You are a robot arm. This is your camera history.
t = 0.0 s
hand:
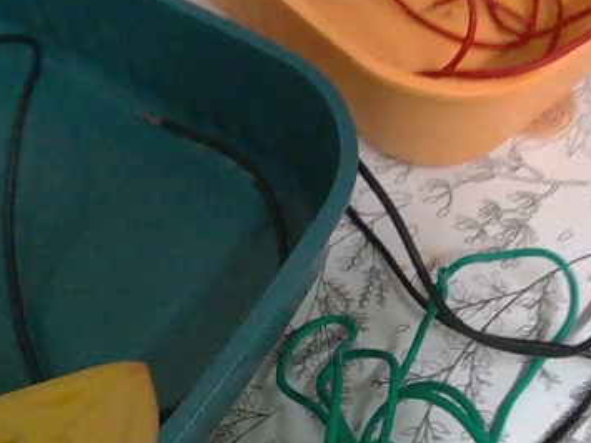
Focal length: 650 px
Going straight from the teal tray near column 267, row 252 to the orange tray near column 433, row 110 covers eight centimetres.
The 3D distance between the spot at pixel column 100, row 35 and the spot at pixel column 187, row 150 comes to six centimetres.
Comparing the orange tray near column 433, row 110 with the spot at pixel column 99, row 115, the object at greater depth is the spot at pixel column 99, row 115.
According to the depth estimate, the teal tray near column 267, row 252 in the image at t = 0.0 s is twenty-five centimetres from the camera.
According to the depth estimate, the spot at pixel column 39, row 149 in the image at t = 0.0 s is twenty-eight centimetres from the camera.
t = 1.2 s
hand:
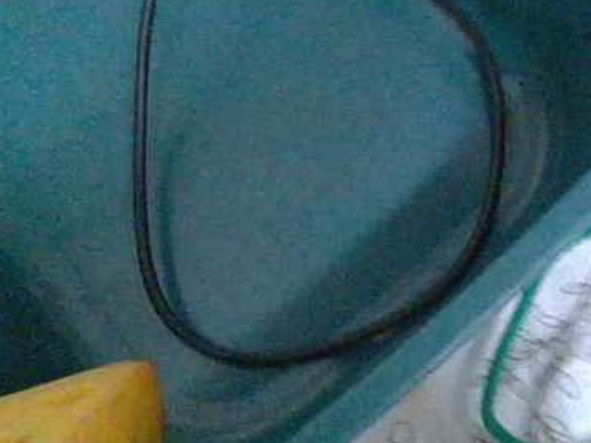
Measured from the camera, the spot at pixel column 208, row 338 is seventeen centimetres away.
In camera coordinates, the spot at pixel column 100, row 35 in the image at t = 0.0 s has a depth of twenty-seven centimetres.
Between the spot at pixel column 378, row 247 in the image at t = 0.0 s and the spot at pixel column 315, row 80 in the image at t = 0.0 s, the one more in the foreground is the spot at pixel column 315, row 80 in the image at t = 0.0 s.
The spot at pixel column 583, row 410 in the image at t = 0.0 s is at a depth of twenty-two centimetres.
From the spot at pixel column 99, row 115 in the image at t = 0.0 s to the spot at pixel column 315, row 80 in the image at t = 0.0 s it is twelve centimetres.
